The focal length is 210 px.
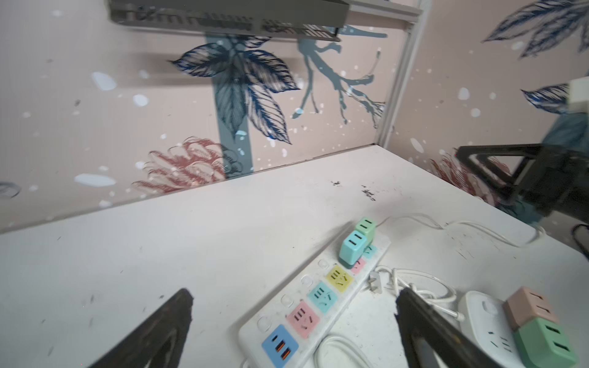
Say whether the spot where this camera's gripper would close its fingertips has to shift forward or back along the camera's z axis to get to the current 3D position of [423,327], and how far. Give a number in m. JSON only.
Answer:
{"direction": "back", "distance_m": 0.019}

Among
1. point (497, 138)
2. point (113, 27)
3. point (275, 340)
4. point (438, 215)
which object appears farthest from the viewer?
point (497, 138)

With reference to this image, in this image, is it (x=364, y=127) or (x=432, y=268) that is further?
(x=364, y=127)

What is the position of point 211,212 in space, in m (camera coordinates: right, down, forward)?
(-0.188, 0.070, 0.475)

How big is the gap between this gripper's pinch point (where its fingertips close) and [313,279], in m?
0.25

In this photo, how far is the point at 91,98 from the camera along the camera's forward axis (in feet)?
1.32

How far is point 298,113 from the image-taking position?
25.81 inches

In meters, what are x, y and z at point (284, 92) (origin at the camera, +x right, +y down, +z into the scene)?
(-0.025, -0.237, 0.602)

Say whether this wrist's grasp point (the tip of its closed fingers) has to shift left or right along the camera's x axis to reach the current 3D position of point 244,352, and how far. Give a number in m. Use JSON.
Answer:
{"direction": "left", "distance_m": 0.063}

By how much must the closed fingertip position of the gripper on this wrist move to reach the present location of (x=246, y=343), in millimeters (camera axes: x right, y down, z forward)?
(-56, 137, 159)

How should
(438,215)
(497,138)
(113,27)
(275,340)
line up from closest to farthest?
(275,340) → (113,27) → (438,215) → (497,138)

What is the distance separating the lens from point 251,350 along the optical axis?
248 millimetres

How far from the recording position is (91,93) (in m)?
0.40

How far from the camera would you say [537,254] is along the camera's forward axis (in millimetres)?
438

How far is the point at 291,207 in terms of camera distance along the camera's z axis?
506mm

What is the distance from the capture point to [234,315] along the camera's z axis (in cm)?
30.5

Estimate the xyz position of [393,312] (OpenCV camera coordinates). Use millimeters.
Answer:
(156, 195, 322)

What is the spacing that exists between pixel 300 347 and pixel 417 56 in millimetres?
843

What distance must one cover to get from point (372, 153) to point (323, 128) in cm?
21.9

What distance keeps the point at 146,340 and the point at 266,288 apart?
0.30 m

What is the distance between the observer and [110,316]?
0.29 meters

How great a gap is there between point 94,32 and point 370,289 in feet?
2.11

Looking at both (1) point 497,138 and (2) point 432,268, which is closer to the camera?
(2) point 432,268

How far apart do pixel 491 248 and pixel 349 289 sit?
362mm

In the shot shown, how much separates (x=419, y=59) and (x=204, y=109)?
708 millimetres

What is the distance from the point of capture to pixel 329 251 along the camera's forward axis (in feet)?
1.21

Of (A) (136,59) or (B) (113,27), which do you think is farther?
(A) (136,59)
